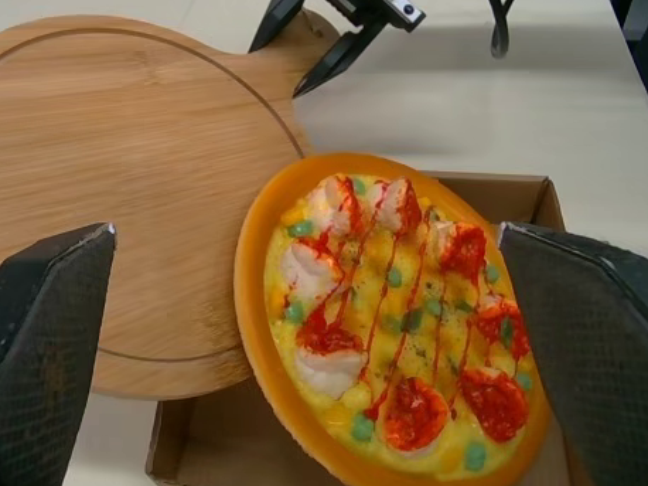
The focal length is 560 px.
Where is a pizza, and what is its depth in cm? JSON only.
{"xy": [396, 328], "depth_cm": 25.0}
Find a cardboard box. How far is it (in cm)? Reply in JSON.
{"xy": [227, 466], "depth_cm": 26.2}
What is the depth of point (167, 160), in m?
0.269
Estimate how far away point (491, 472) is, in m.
0.227
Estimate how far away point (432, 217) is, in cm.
28.9
